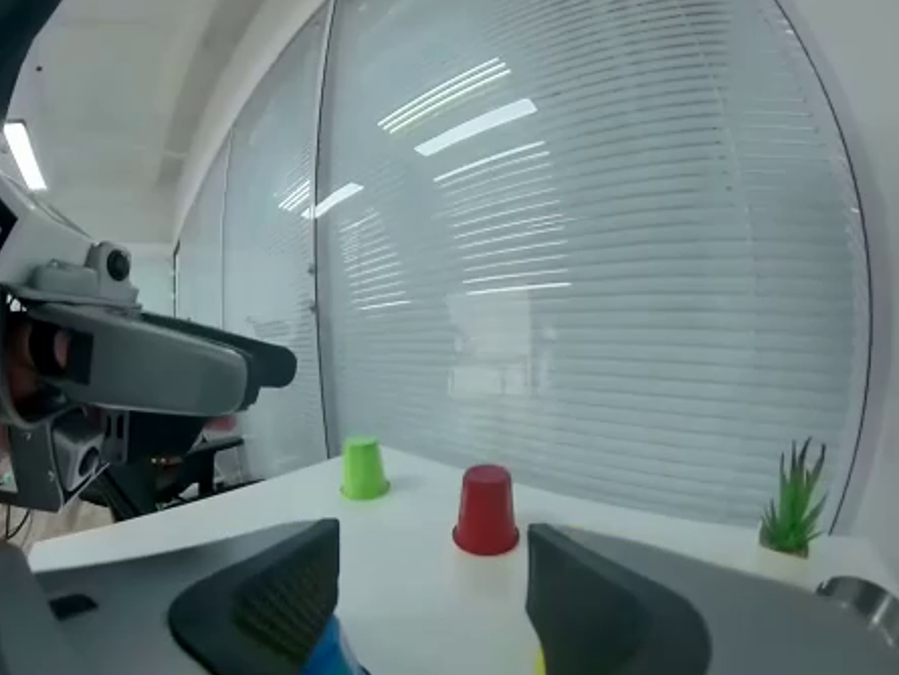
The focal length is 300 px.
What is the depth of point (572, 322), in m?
0.426
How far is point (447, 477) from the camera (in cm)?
46.2
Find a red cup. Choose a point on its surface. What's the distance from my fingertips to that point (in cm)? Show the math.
Where the fingertips would meet: pixel (408, 519), depth ~ 10.7 cm
Red cup: pixel (483, 508), depth ~ 28.6 cm
Forward = object depth - fingertip depth = 28.6 - 10.7 = 17.9 cm
Right of the fingertips ~ 6.2 cm
Down from the fingertips ~ 7.8 cm
Straight-line distance = sqrt(forward**2 + right**2 + down**2) = sqrt(17.9**2 + 6.2**2 + 7.8**2) = 20.5 cm
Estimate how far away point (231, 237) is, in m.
1.331
